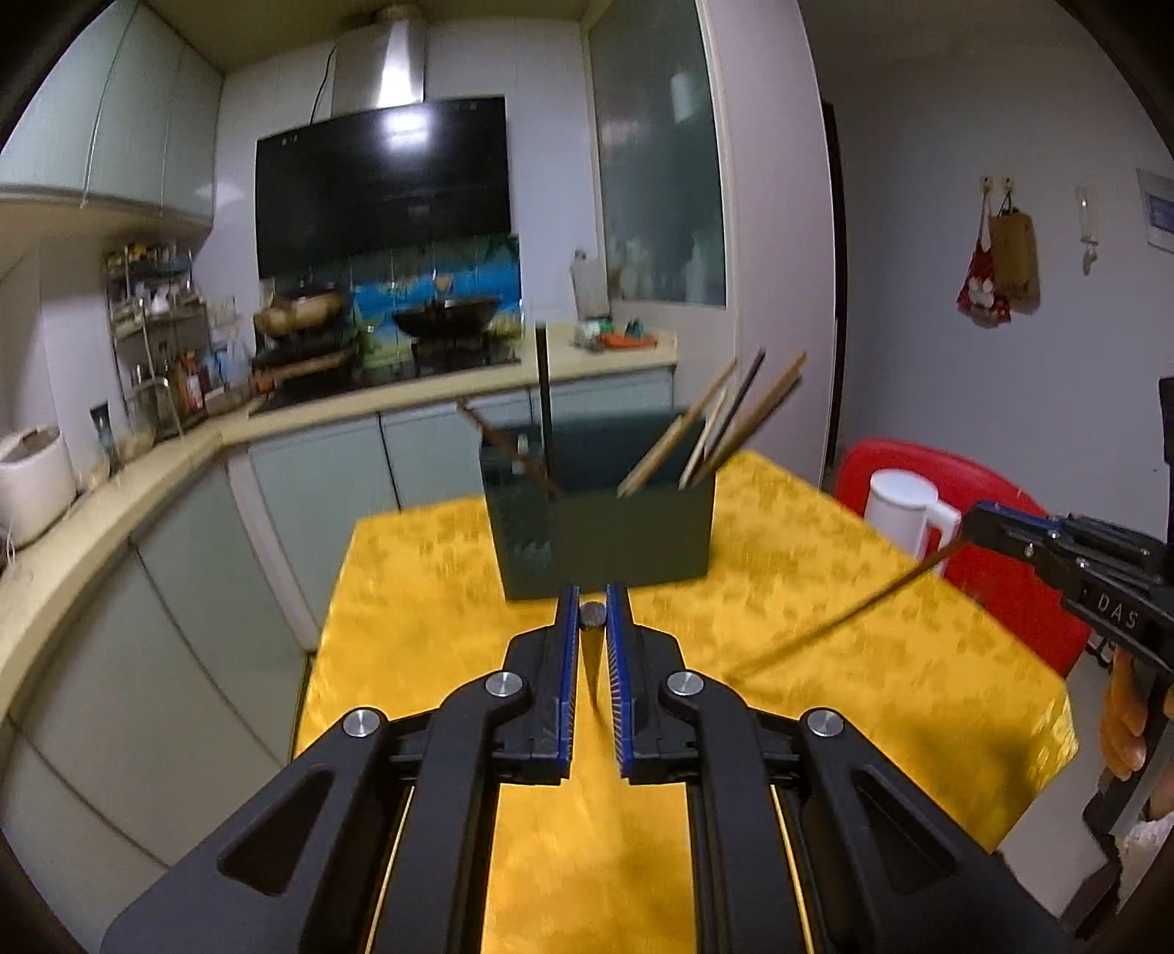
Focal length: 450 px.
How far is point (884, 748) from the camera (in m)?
0.239
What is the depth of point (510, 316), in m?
1.503
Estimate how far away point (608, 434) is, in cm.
41.9
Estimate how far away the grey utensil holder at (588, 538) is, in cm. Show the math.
True span ≈ 20.6 cm
Edge pixels: (490, 518), (714, 490)
Span in pixels = sqrt((714 - 490)^2 + (518 - 490)^2) = 226 px
Depth = focal length * true span / span in pixels = 450 * 20.6 / 226 = 41.0 cm
